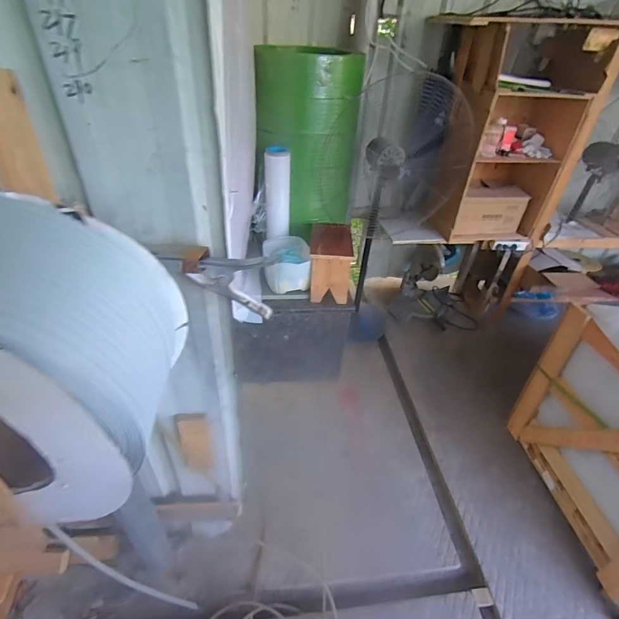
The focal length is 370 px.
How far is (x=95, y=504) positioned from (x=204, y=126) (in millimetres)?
501

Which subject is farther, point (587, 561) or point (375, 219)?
point (375, 219)

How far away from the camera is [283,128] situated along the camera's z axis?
167.5 cm

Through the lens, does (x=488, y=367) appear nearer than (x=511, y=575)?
No

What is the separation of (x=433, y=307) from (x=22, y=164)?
2507 mm

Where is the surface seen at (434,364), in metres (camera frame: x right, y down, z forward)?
(0.764, 0.335, 2.232)

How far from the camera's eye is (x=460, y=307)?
104.05 inches

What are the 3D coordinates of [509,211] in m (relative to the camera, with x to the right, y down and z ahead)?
(1.197, -0.588, 2.181)

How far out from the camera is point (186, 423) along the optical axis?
90.0 cm

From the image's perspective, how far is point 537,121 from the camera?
2.08m

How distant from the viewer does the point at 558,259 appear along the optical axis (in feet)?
8.06

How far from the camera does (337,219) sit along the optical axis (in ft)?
6.19

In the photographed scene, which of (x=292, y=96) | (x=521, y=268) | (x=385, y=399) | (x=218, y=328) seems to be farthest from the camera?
(x=521, y=268)

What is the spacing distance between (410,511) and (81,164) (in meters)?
1.58

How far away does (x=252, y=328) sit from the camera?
165.1 centimetres

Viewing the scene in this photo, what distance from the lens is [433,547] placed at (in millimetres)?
1402

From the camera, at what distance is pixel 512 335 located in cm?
232.7

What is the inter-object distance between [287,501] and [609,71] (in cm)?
250.2

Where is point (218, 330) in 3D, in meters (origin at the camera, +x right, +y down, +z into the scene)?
(-0.188, 0.044, 0.756)

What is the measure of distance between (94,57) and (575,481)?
194.0 centimetres

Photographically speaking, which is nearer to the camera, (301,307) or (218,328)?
(218,328)

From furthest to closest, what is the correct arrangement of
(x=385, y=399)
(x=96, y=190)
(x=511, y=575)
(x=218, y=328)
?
(x=385, y=399)
(x=511, y=575)
(x=218, y=328)
(x=96, y=190)

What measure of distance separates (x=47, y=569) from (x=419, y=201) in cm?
244.9
